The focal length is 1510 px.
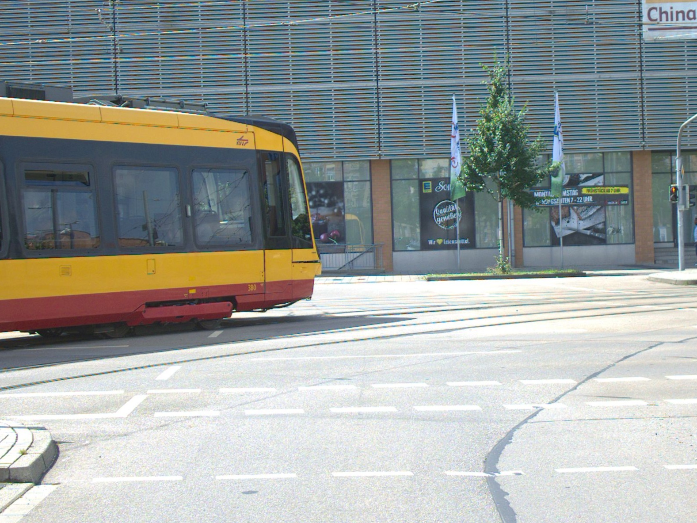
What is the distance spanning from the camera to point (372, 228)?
205ft

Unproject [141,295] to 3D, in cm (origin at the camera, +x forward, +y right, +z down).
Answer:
(2137, -291, 47)

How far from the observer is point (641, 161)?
61.9 meters

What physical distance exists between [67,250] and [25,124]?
175 centimetres

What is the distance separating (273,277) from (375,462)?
14320 mm

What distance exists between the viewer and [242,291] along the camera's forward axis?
76.5ft

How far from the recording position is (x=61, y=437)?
10565mm

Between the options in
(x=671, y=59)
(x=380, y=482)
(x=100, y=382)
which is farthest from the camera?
(x=671, y=59)

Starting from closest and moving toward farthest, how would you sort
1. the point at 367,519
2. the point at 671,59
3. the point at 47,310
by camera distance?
the point at 367,519 → the point at 47,310 → the point at 671,59

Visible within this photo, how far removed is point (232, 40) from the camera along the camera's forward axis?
62328 millimetres

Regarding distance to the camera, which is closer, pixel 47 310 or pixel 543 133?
pixel 47 310

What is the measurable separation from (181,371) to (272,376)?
1.08 metres

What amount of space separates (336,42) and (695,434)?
5209 cm

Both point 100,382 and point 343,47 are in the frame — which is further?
point 343,47

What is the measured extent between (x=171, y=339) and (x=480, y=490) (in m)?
12.8

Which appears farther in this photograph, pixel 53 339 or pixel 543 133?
pixel 543 133

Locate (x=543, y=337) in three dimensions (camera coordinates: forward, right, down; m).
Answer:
(19.49, 2.52, 0.98)

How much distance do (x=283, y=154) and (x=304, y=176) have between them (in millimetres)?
862

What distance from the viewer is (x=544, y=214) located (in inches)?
2448

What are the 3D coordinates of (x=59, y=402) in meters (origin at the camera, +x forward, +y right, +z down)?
(13.19, -2.51, 1.22)

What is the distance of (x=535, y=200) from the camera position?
2118 inches

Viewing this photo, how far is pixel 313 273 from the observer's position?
82.0 ft

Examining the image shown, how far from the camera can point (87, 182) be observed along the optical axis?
24073mm
